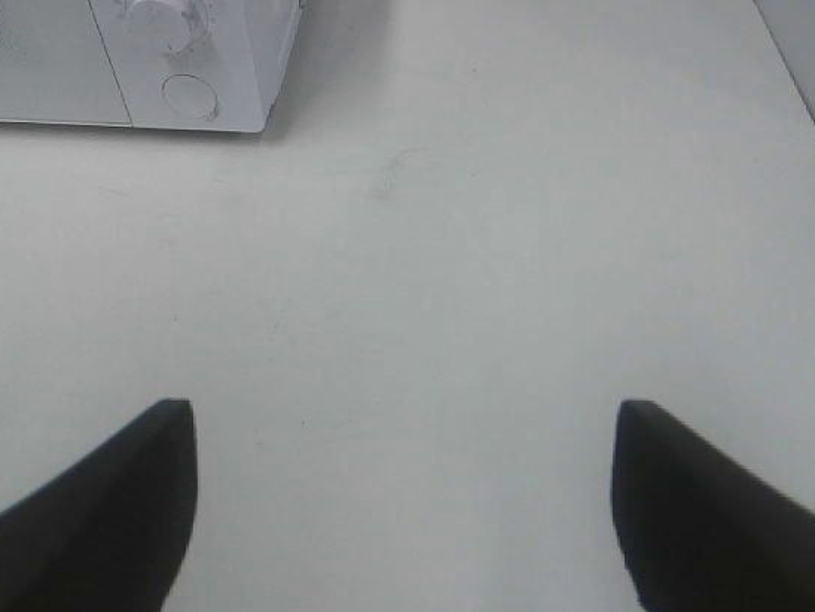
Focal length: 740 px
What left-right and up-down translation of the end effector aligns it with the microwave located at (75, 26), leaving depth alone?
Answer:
left by 199mm / up by 41mm
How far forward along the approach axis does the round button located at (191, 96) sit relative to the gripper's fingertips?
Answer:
roughly 406mm
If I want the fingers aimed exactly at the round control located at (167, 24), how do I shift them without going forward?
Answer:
left by 134mm / up by 44mm
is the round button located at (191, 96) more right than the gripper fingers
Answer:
no
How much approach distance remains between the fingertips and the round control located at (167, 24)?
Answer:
roughly 361mm
